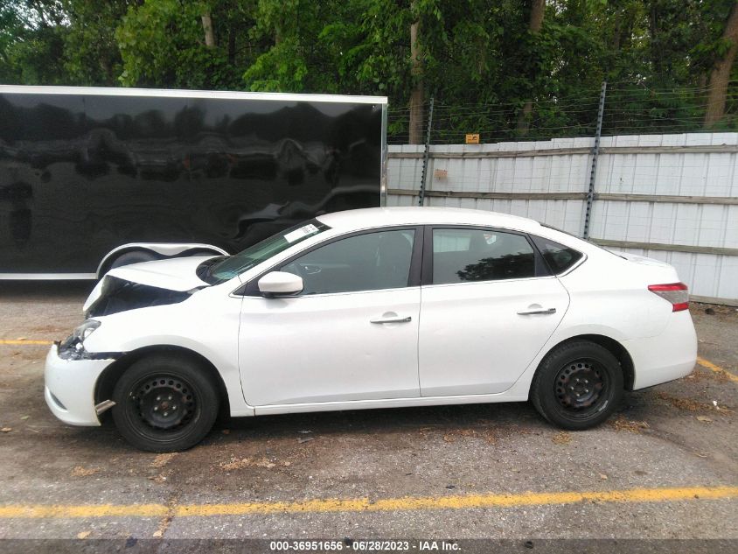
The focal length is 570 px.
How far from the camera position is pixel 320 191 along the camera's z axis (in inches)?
305

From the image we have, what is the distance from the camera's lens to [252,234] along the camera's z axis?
768cm

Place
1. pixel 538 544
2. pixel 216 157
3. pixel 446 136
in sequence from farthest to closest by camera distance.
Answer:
pixel 446 136 > pixel 216 157 > pixel 538 544

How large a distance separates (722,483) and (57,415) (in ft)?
14.0

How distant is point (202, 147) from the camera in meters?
7.43

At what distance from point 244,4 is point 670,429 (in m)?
13.1

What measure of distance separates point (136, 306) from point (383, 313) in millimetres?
1648

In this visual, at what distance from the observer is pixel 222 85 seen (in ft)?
49.0

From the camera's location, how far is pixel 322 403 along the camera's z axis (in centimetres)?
386

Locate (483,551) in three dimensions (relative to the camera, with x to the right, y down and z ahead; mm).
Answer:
(576, 1385, 2878)

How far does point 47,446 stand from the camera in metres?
3.92

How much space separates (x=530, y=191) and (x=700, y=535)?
6.90 meters

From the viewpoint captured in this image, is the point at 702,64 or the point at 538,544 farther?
the point at 702,64

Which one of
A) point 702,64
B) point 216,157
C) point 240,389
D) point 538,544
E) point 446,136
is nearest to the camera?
point 538,544

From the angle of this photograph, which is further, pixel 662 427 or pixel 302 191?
pixel 302 191

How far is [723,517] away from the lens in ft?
10.4

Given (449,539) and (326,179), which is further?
(326,179)

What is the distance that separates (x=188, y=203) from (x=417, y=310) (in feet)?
15.4

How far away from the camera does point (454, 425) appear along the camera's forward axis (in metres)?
4.30

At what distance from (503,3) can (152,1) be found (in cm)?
756

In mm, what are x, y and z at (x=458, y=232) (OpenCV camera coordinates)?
(652, -325, 4152)

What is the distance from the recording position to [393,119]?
497 inches

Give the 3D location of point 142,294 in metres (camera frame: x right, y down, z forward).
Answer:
(-1.56, 0.12, 3.93)
